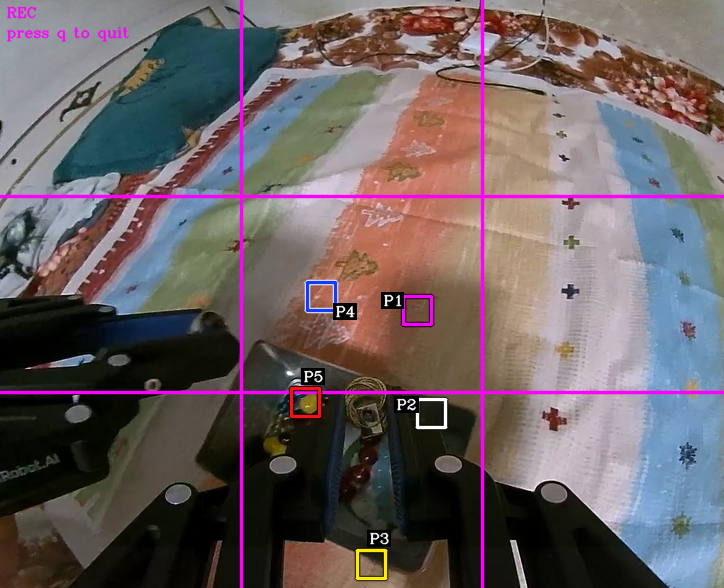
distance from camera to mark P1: 273 millimetres
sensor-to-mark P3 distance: 166 millimetres
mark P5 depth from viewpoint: 223 millimetres
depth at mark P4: 299 millimetres
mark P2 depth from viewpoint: 166 millimetres
